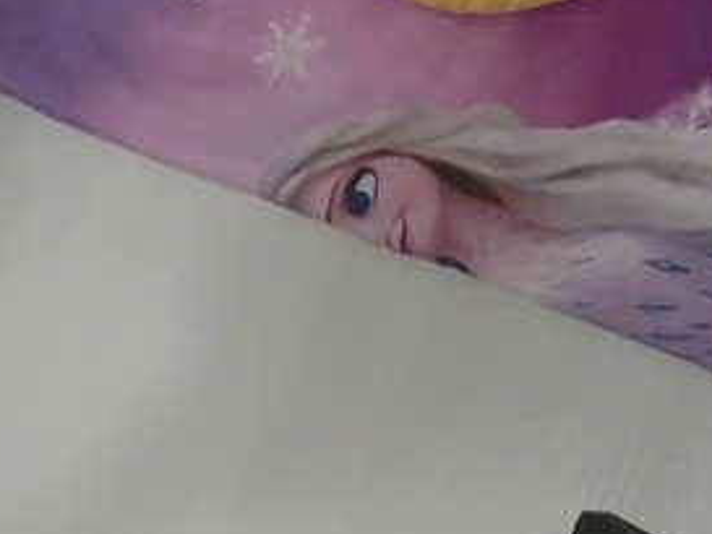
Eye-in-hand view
Identify the one closer to the camera: pixel (123,115) or pixel (671,454).
pixel (671,454)
Distance from camera to pixel (170,373) minus distance to pixel (648,227): what is it?
2.6 in
Between pixel (290,410) and pixel (14,42), which is at greater depth?
pixel (14,42)
Can you tell how far pixel (614,152) is from the camera?
15.7 in
